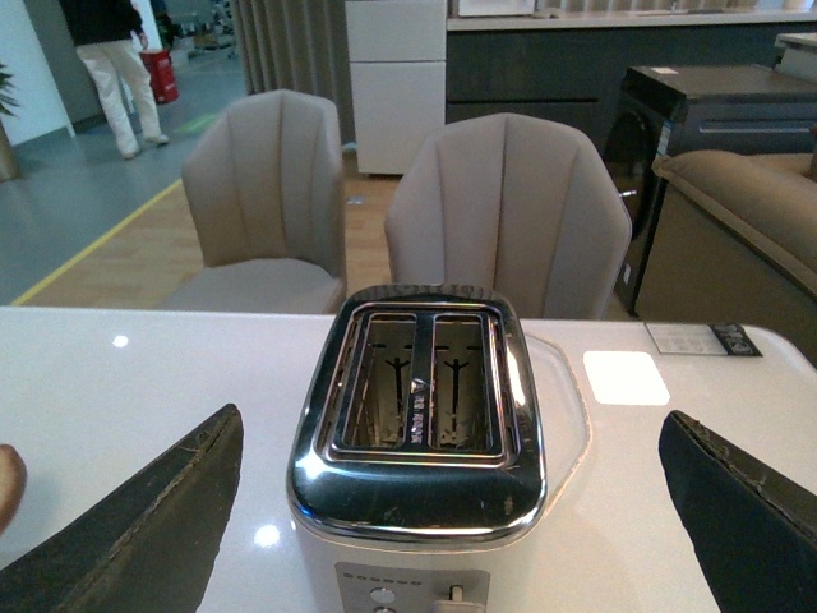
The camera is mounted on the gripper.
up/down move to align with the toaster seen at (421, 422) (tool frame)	down by 151 millimeters
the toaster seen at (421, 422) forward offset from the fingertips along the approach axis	167 millimeters
